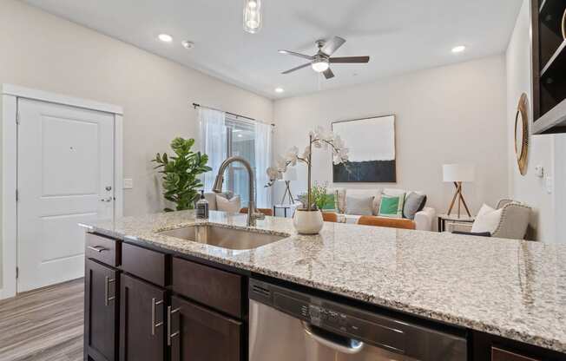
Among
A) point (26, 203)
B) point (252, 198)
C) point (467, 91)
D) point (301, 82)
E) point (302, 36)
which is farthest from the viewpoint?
point (301, 82)

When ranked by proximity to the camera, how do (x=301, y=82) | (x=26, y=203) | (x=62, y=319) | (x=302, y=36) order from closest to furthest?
(x=62, y=319)
(x=26, y=203)
(x=302, y=36)
(x=301, y=82)

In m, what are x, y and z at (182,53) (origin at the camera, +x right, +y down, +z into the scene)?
(-1.44, -1.82, 4.00)

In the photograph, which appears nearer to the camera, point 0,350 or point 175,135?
point 0,350

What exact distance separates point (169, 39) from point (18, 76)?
163 centimetres

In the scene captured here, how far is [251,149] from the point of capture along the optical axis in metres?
5.74

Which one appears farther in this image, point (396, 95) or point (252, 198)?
point (396, 95)

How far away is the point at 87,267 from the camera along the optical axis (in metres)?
1.68

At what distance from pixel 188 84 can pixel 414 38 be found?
332 centimetres

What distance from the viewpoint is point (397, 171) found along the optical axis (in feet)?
16.0

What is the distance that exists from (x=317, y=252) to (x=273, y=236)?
0.46 m

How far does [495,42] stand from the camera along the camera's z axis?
365 cm

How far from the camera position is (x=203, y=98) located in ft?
15.4

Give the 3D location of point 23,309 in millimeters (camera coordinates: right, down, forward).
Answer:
(-2327, 1158, 2510)

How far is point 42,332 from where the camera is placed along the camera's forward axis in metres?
2.16

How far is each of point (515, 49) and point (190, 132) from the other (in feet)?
14.5

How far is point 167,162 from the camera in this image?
388 cm

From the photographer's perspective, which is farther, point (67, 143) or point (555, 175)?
point (67, 143)

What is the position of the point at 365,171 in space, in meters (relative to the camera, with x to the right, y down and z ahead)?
(1.53, -0.17, 5.16)

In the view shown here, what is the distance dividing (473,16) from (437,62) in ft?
4.15

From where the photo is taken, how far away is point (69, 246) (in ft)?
10.5

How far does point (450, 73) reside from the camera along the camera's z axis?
14.3ft

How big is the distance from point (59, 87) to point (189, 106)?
1705 millimetres
